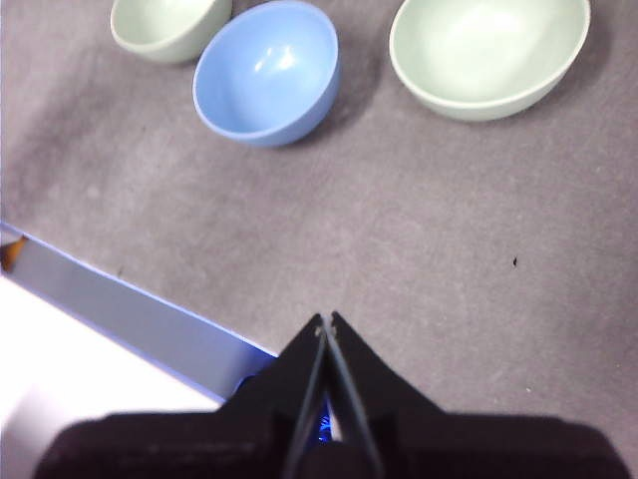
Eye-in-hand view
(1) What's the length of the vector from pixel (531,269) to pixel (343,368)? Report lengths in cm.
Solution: Around 25.9 cm.
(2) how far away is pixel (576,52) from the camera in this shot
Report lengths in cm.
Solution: 28.5 cm.
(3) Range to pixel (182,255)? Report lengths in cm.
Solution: 41.4 cm, roughly.
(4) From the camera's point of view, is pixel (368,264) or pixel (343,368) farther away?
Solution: That would be pixel (368,264).
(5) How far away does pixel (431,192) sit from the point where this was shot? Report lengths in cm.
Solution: Close to 35.7 cm.
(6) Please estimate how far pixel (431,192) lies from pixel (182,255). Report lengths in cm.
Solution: About 22.9 cm.
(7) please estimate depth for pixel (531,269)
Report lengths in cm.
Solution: Somewhere near 31.4 cm.
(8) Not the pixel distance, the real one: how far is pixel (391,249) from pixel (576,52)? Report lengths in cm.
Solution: Approximately 17.9 cm.
